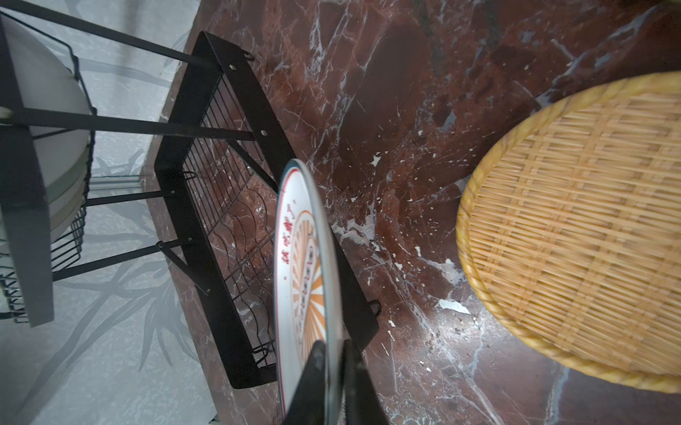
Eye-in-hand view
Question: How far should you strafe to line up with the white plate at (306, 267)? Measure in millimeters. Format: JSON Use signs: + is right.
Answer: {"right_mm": -20}

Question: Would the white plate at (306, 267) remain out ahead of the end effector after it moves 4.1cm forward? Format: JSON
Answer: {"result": true}

